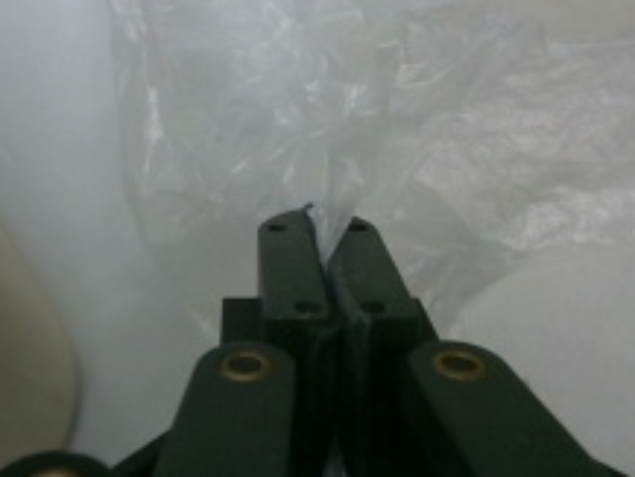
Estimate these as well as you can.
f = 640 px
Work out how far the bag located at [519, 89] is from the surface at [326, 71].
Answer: approx 0.050 m
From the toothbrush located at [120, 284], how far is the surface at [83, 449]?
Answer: I can't see the toothbrush here.
